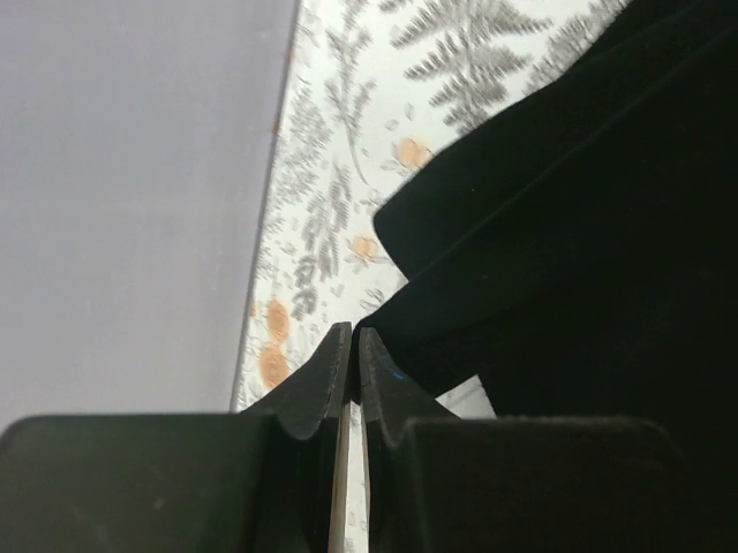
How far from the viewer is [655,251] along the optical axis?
13.8 cm

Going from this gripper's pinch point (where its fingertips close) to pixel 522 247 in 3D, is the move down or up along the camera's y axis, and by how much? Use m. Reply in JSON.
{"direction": "up", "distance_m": 0.029}

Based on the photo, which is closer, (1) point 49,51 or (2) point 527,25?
(2) point 527,25

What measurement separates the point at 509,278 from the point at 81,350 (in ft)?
0.957

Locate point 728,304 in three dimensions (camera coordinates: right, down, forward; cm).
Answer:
(10.7, 0.7, 12.9)

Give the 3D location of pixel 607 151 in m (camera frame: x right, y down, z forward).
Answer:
(0.076, -0.040, 0.138)

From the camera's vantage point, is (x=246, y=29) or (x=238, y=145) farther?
(x=238, y=145)

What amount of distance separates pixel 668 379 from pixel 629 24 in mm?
114

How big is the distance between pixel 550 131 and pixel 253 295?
24.8 cm

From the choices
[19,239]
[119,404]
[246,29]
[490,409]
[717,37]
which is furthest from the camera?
[119,404]

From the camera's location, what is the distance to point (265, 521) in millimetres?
34

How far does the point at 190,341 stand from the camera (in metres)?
0.366

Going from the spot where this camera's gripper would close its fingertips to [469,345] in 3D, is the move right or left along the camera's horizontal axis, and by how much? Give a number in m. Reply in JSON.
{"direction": "right", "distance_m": 0.041}

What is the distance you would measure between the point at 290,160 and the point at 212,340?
0.581 ft

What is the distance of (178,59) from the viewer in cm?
25.9

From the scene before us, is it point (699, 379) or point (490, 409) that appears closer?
point (699, 379)

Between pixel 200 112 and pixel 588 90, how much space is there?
22.6 centimetres

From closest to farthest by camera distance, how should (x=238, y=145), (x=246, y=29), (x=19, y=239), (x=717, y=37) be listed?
(x=717, y=37)
(x=19, y=239)
(x=246, y=29)
(x=238, y=145)

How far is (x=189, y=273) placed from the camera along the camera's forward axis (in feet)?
1.101

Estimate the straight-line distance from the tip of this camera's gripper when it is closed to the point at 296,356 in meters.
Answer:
0.170

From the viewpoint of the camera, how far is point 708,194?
0.127 m

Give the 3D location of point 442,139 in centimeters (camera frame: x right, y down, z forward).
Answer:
(3.7, -6.3, 20.3)

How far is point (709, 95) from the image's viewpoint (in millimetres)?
125

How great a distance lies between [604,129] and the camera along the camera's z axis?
0.454 feet

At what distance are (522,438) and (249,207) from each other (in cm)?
32.2

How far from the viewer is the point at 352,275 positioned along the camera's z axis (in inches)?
10.19

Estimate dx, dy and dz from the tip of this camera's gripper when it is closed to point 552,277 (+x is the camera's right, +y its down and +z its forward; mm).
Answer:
(65, -19, -1)
